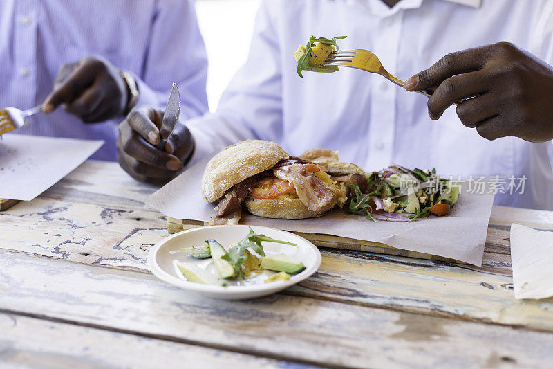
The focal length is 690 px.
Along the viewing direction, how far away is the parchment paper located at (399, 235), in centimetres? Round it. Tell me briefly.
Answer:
Roughly 71 centimeters from the viewpoint.
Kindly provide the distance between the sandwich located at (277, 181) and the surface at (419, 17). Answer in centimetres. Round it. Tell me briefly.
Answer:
~37 centimeters
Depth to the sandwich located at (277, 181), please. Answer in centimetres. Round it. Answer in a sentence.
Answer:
The sandwich located at (277, 181) sits about 78 centimeters away.
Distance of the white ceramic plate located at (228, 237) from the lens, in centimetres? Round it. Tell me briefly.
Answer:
Approximately 69 centimeters.
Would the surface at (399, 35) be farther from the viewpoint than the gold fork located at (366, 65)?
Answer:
Yes.
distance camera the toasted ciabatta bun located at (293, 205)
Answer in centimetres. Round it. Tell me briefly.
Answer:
Roughly 75 centimeters.
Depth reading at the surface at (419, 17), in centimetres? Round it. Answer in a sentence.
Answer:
I'd say 98 centimeters.
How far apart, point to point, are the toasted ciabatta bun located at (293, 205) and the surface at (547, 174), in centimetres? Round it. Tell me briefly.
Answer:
Somewhere around 43 centimeters.
